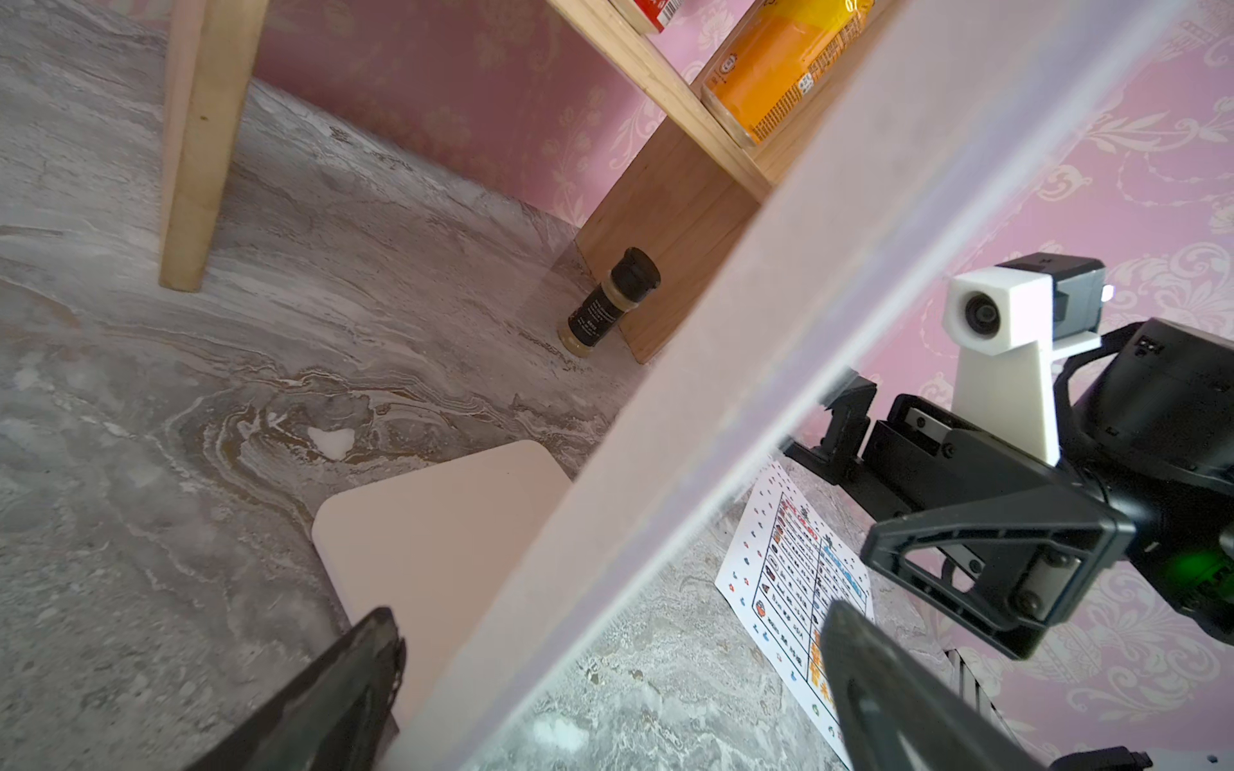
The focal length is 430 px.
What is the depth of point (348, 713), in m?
0.078
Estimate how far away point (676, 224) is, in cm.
47.5
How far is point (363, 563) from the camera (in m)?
0.198
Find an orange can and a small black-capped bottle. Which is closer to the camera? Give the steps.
Orange can: pixel (799, 33), depth ≈ 29.2 cm
Small black-capped bottle: pixel (632, 279), depth ≈ 37.5 cm
Comparison: 29.2 < 37.5
Answer: orange can
